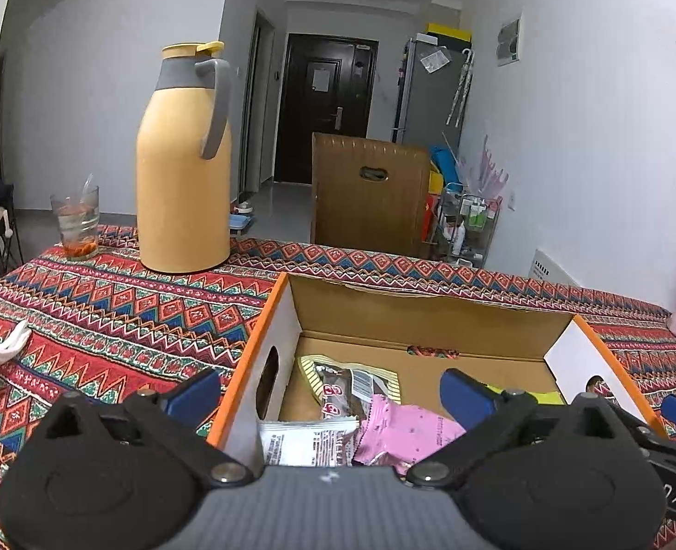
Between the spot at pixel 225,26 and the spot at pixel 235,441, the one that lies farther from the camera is the spot at pixel 225,26.
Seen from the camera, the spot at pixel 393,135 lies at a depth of 2.86 m.
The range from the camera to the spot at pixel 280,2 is 3.11 m.
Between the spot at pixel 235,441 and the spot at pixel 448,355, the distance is 0.25 m.
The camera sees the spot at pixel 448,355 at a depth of 0.35 m.
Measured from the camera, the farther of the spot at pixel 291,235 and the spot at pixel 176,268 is the spot at pixel 291,235.
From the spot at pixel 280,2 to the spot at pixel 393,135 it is 2.34 m.
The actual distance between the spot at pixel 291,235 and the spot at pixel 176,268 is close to 2.38 m.
